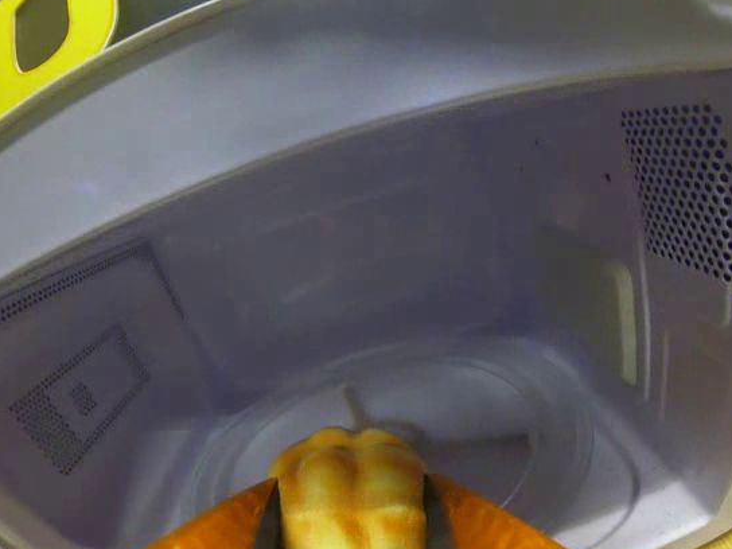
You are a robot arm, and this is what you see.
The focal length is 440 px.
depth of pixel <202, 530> Approximately 9.2 centimeters
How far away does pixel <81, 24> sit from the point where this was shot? Approximately 34.7 centimeters
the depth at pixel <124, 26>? Approximately 35.2 centimeters
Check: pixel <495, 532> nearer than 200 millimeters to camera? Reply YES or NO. YES
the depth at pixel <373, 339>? Approximately 32.9 centimeters
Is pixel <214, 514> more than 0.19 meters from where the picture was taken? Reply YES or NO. NO
